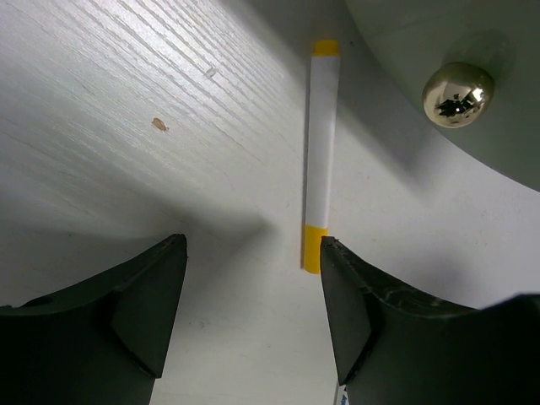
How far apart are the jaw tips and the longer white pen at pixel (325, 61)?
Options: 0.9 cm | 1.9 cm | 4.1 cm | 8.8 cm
8.8 cm
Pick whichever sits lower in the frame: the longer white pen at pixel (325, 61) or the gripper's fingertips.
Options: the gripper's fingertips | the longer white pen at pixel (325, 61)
the gripper's fingertips
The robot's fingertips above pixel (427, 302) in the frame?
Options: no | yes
yes
